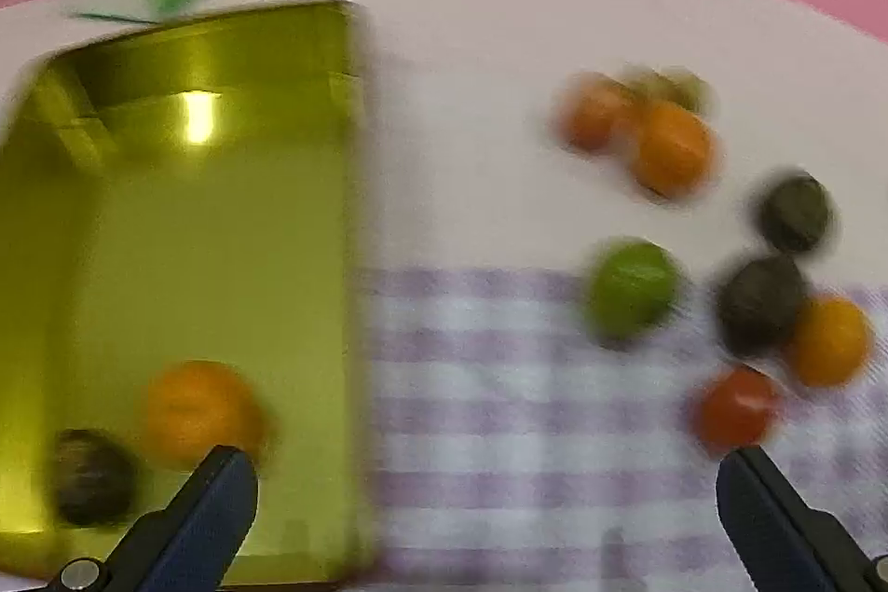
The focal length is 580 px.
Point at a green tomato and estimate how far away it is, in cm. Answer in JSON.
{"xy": [633, 282], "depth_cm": 19.6}
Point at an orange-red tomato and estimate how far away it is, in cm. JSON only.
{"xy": [736, 409], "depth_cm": 18.6}
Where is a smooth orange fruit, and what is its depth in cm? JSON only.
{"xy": [829, 346], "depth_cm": 19.6}
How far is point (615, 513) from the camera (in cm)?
18.8
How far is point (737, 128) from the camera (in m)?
0.286
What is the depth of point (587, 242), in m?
0.240
